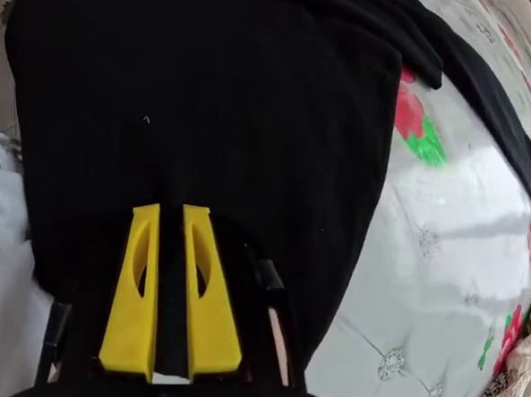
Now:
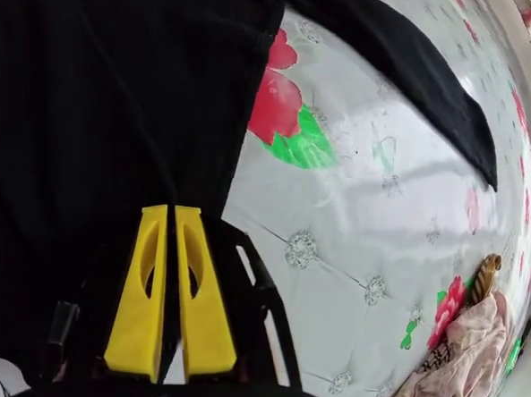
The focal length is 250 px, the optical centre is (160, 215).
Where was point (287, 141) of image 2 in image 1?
[418, 142]
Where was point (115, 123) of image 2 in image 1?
[294, 89]
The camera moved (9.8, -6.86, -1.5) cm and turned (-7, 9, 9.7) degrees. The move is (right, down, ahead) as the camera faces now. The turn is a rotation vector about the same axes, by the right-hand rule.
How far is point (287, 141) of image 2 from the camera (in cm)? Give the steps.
In image 1: (418, 142)
Lens distortion: too large to triangulate
Depth by eye ≈ 20.1 cm
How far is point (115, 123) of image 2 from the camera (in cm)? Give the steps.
In image 1: (294, 89)
Lens distortion: too large to triangulate
Depth by eye ≈ 18.9 cm
